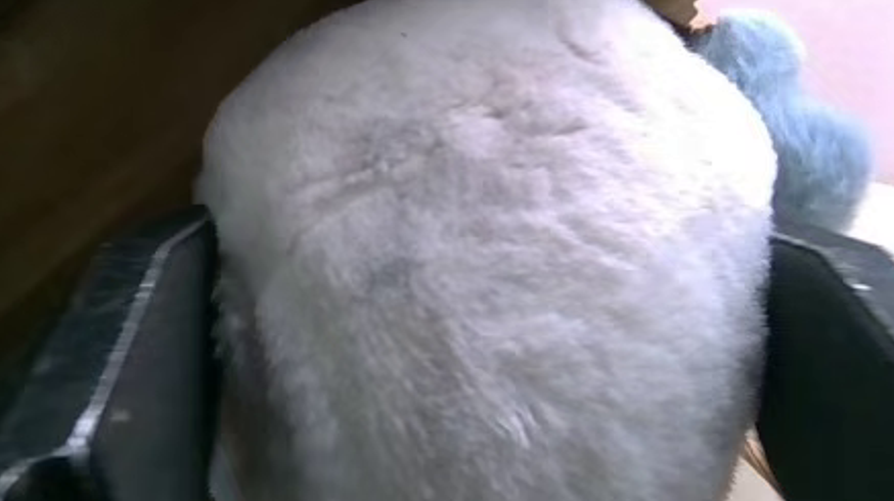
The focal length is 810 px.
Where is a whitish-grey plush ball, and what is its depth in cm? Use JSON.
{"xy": [489, 244], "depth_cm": 7.7}
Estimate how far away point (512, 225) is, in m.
0.077
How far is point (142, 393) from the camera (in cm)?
6.6
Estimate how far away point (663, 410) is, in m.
0.073
